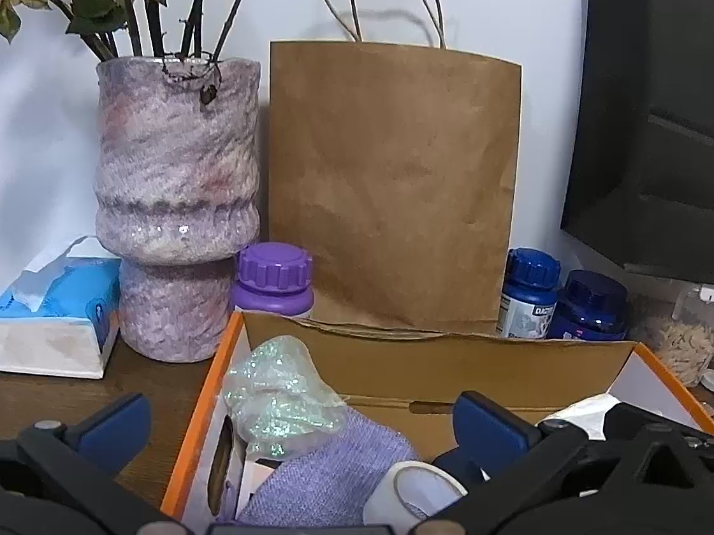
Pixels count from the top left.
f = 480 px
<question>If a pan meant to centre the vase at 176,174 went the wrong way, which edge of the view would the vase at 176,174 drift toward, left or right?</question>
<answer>left</answer>
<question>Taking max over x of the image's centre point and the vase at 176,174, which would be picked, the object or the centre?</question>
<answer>the centre</answer>
